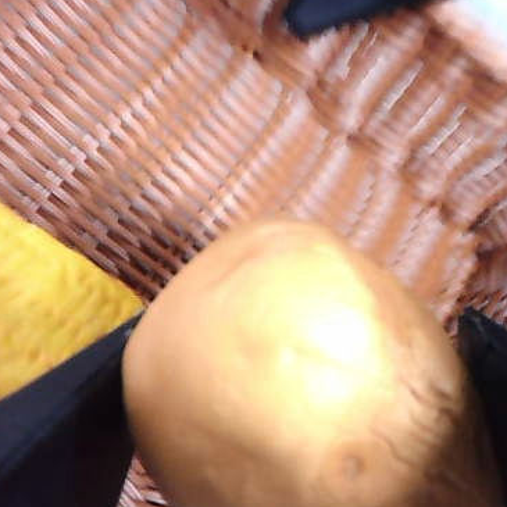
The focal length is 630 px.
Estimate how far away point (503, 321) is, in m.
0.24
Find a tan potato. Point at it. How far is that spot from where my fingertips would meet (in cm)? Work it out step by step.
Where the fingertips would meet: pixel (307, 331), depth ≈ 13.3 cm
Tan potato: pixel (302, 400), depth ≈ 9.7 cm
Ahead = object depth - fingertip depth = 9.7 - 13.3 = -3.6 cm
Right of the fingertips ≈ -0.1 cm
Down from the fingertips ≈ 0.3 cm
Total distance = sqrt(ahead^2 + right^2 + down^2) = sqrt((-3.6)^2 + (-0.1)^2 + 0.3^2) = 3.6 cm
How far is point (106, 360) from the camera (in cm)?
12.2
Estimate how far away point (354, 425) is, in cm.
9.7
